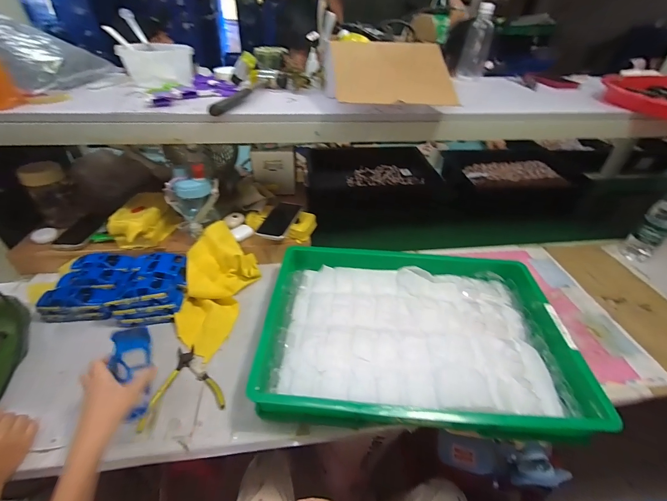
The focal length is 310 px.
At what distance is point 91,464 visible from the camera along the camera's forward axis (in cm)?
35.7

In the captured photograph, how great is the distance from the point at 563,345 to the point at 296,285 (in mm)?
535

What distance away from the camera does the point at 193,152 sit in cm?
85.5

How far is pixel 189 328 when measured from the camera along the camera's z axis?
63.5cm

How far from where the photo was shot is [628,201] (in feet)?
4.181

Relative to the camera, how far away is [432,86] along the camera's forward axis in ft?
1.991

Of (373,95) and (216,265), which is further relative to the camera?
(216,265)

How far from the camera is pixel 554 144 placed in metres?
1.392

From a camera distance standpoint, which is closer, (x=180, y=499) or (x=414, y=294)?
(x=414, y=294)

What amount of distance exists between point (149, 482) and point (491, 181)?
1354mm

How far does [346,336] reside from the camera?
58.4cm

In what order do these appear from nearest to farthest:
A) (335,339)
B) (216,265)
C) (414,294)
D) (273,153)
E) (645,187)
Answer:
1. (335,339)
2. (414,294)
3. (216,265)
4. (273,153)
5. (645,187)

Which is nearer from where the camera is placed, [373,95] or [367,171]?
[373,95]

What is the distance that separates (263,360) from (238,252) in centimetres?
30.5

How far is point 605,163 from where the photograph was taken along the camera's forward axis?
1281 millimetres

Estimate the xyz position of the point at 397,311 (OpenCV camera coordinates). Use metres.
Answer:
(0.130, 0.123, 0.621)

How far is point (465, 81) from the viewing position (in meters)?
0.914

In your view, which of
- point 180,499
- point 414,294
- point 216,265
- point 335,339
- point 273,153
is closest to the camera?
point 335,339

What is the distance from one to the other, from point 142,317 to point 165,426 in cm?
23.0

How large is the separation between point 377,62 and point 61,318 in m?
0.835

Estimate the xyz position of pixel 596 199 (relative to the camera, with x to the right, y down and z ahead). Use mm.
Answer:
(1053, -204, 1229)

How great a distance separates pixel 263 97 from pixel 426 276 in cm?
53.3

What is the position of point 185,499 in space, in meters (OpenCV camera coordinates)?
(-0.518, 0.874, 1.074)
